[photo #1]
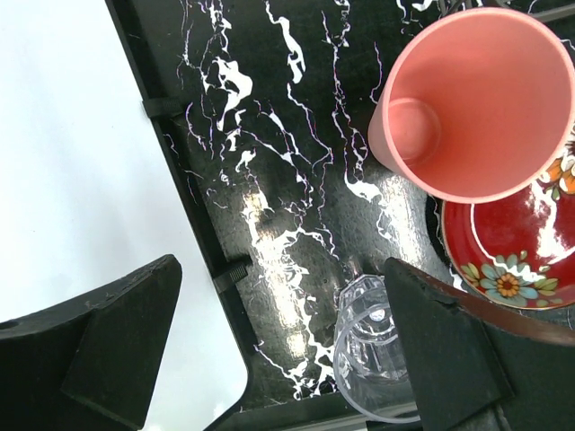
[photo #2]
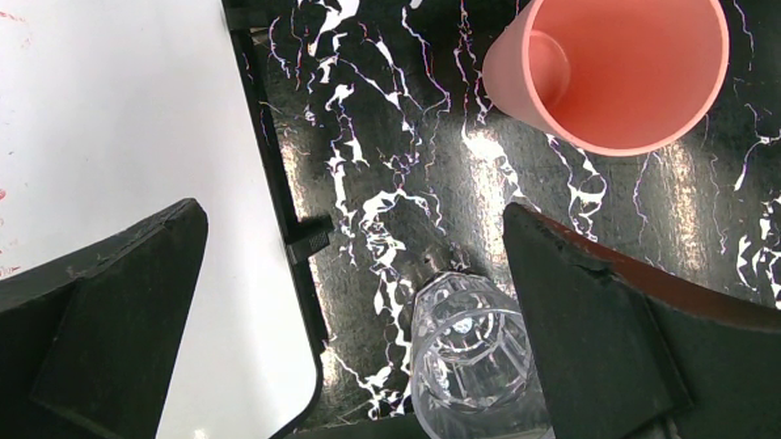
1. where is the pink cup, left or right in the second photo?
Right
